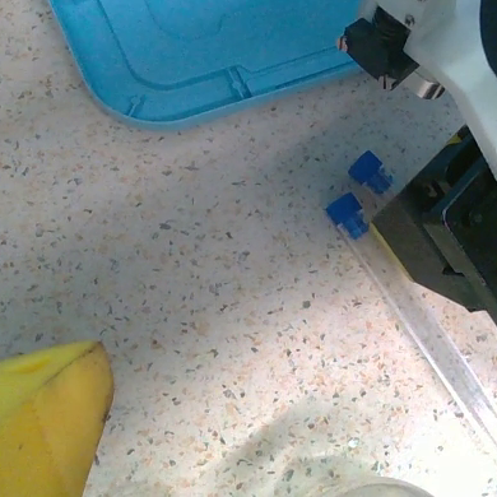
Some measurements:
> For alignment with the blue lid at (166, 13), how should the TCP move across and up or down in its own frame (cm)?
8.4 cm to the left, 3.8 cm up
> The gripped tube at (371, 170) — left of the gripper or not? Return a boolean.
false
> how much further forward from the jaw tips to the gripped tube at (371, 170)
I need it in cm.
16.3 cm
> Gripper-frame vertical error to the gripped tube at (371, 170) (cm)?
3.3 cm down
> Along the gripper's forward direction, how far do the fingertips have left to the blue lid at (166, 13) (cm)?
20.3 cm
